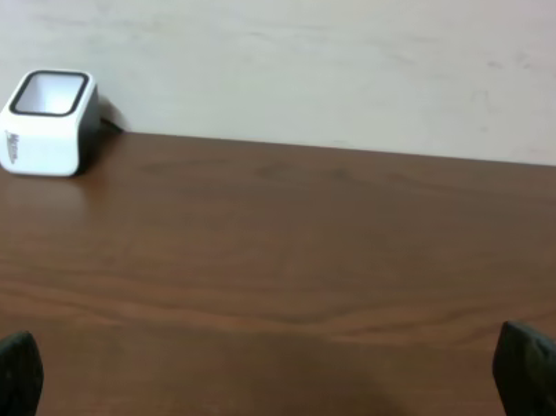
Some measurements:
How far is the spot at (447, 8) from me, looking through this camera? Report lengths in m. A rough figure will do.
0.52 meters
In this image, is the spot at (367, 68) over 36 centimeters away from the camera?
yep
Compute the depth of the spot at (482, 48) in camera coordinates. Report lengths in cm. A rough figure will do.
54 centimeters
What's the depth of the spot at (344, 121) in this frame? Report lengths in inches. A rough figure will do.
23 inches
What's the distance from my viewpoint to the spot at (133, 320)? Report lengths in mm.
313 millimeters
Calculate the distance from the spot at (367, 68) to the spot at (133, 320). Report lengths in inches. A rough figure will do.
16 inches
